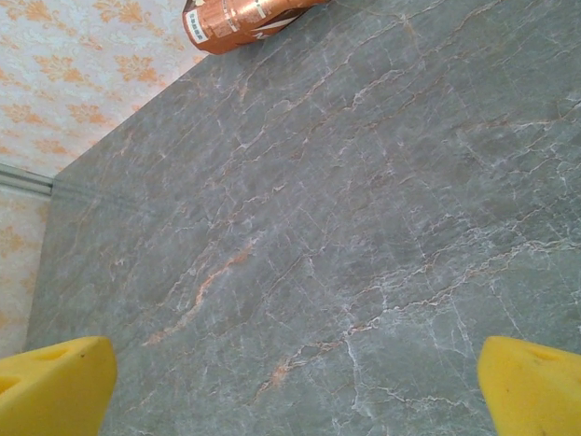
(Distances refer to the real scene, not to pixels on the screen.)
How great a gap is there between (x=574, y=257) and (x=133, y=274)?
1.324 feet

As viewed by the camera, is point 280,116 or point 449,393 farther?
point 280,116

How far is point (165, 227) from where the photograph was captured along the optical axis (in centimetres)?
39.7

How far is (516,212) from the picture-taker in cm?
18.6

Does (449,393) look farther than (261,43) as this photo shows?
No

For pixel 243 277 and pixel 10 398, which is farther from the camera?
pixel 243 277

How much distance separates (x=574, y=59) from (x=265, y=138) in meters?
0.22

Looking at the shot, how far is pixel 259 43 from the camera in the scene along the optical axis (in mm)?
363

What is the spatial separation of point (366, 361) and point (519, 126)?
0.524ft

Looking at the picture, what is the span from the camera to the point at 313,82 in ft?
0.99

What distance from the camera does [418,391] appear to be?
19.7 cm

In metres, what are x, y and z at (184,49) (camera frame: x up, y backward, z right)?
(0.198, -0.428, -0.125)

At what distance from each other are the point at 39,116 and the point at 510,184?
61.8cm

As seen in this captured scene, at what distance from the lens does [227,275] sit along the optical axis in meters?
0.32

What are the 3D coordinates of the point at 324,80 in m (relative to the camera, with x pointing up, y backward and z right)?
(0.111, -0.295, 0.027)

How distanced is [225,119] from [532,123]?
0.888 ft

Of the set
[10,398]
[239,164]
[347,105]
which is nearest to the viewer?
[10,398]

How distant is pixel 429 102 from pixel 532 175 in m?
0.08

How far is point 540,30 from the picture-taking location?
0.650 feet

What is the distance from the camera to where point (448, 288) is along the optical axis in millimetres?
199

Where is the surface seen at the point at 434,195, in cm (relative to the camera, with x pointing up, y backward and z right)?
(1.3, -21.6, 8.6)

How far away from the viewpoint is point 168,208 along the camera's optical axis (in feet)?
1.32

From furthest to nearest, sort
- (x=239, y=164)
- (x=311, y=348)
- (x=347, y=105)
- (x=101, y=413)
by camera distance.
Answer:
(x=239, y=164), (x=347, y=105), (x=311, y=348), (x=101, y=413)
